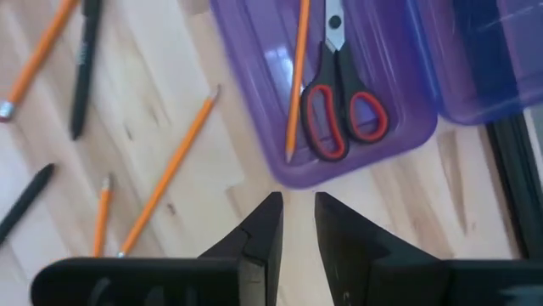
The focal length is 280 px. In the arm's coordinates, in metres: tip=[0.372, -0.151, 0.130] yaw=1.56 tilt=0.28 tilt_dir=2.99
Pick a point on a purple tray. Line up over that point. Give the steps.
Purple tray: at (257, 22)
Going straight down, the gripper lands at: (278, 162)
Gap right in the picture ≈ -0.019 m
Gap up in the picture ≈ 0.120 m
Picture right, in the arm's axes = (cos(yaw), sin(yaw)) = (cos(1.56), sin(1.56)) = (0.011, 1.000)
Picture up, in the arm's axes = (-sin(yaw), cos(yaw)) = (-1.000, 0.011)
Move = gap right × picture right + gap up × picture up = -0.019 × (0.011, 1.000) + 0.120 × (-1.000, 0.011) = (-0.120, -0.018) m
Target = tip + move = (0.372, -0.151) + (-0.120, -0.018) = (0.252, -0.169) m
Distance to move = √((-0.120)² + (-0.018)²) = 0.121 m
Lined up already (within 0.02 m)? 0.121 ≥ 0.02, so no
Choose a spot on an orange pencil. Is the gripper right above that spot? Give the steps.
Orange pencil: at (52, 34)
Going straight down, the gripper lands at: (278, 162)
Gap right in the picture ≈ -0.187 m
Gap up in the picture ≈ 0.107 m
Picture right, in the arm's axes = (cos(yaw), sin(yaw)) = (cos(1.56), sin(1.56)) = (0.011, 1.000)
Picture up, in the arm's axes = (-sin(yaw), cos(yaw)) = (-1.000, 0.011)
Move = gap right × picture right + gap up × picture up = -0.187 × (0.011, 1.000) + 0.107 × (-1.000, 0.011) = (-0.109, -0.186) m
Target = tip + move = (0.372, -0.151) + (-0.109, -0.186) = (0.263, -0.337) m
Distance to move = √((-0.109)² + (-0.186)²) = 0.216 m
Lined up (within 0.02 m)? 0.216 ≥ 0.02, so no
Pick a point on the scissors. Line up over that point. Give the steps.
Scissors: at (336, 82)
Going straight down, the gripper lands at: (278, 162)
Gap right in the picture ≈ 0.048 m
Gap up in the picture ≈ 0.071 m
Picture right, in the arm's axes = (cos(yaw), sin(yaw)) = (cos(1.56), sin(1.56)) = (0.011, 1.000)
Picture up, in the arm's axes = (-sin(yaw), cos(yaw)) = (-1.000, 0.011)
Move = gap right × picture right + gap up × picture up = 0.048 × (0.011, 1.000) + 0.071 × (-1.000, 0.011) = (-0.070, 0.049) m
Target = tip + move = (0.372, -0.151) + (-0.070, 0.049) = (0.302, -0.102) m
Distance to move = √((-0.070)² + 0.049²) = 0.085 m
Lined up already (within 0.02 m)? 0.085 ≥ 0.02, so no
